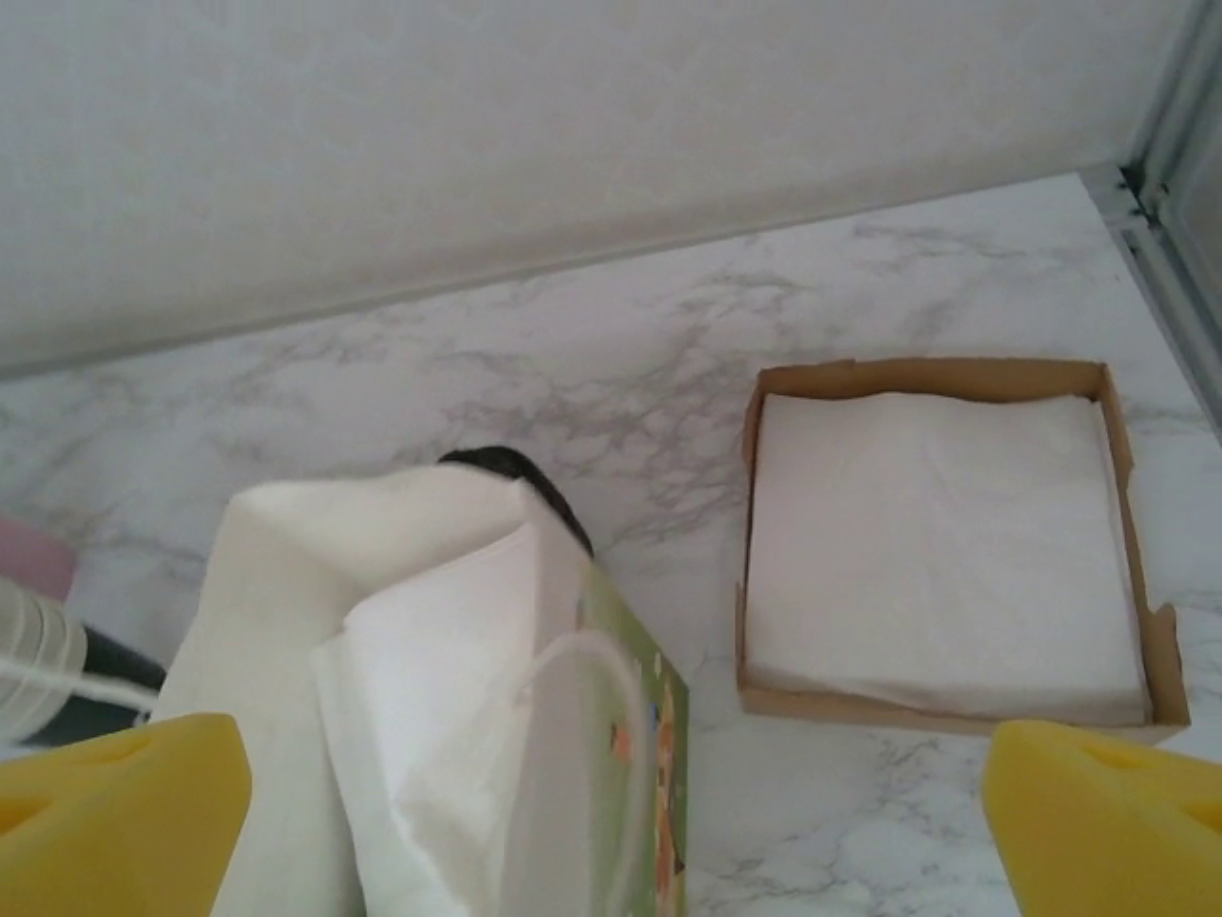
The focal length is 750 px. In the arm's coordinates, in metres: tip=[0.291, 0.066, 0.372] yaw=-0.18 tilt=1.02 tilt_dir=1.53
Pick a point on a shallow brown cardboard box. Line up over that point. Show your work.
Shallow brown cardboard box: pixel (974, 381)
Where the gripper would land: (773, 904)
Error right in the image ~ 0.156 m
Error up in the image ~ 0.275 m
Image right, in the arm's axes = (cos(yaw), sin(yaw)) = (cos(-0.18), sin(-0.18)) = (0.984, -0.179)
Image up, in the arm's axes = (-sin(yaw), cos(yaw)) = (0.179, 0.984)
Move = error right * image right + error up * image up = 0.156 * (0.984, -0.179) + 0.275 * (0.179, 0.984) = (0.203, 0.243) m
Goal = tip + move = (0.291, 0.066) + (0.203, 0.243) = (0.494, 0.309) m
Distance to move = sqrt(0.203**2 + 0.243**2) = 0.317 m
Already lined up (within 0.02 m)? 0.317 >= 0.02, so no
